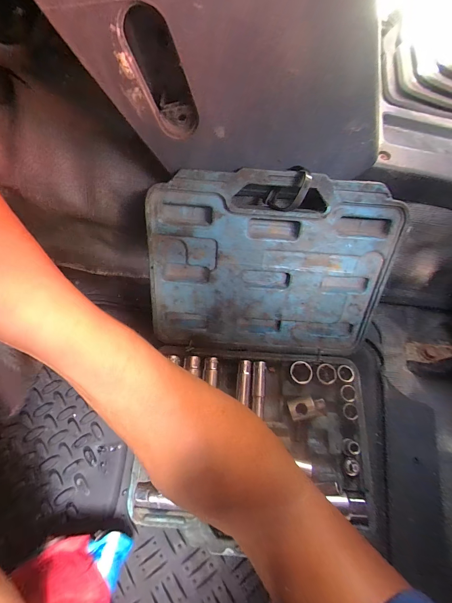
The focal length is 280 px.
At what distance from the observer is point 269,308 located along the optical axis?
1.030 ft

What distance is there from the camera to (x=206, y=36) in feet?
0.55

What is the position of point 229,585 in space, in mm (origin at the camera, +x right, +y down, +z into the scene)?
(4, 282, 279)

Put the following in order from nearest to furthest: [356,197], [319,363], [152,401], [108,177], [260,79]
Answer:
1. [152,401]
2. [260,79]
3. [356,197]
4. [108,177]
5. [319,363]

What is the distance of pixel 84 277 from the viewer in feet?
1.32

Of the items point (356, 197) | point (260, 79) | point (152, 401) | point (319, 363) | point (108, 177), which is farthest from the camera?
point (319, 363)

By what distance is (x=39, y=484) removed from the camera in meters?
0.31

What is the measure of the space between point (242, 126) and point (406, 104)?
7.95 inches

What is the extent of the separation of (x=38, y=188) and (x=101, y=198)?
0.06 m

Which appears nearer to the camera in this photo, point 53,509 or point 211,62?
point 211,62

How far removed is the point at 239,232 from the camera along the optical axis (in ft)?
0.89

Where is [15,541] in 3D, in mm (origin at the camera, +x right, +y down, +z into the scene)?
(-217, 247, 289)

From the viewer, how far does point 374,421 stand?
32.6cm

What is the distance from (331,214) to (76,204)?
267 mm

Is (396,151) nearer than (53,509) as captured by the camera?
Yes

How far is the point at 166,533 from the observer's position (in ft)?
0.96

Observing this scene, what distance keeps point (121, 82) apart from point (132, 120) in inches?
0.95

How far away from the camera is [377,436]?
12.65 inches

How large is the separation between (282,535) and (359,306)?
225 millimetres

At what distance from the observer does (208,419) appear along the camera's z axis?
18.7cm

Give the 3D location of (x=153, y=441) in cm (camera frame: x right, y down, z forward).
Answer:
(-4.5, 8.8, 17.6)

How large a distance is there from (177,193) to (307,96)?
0.13 metres

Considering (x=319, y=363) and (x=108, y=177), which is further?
(x=319, y=363)
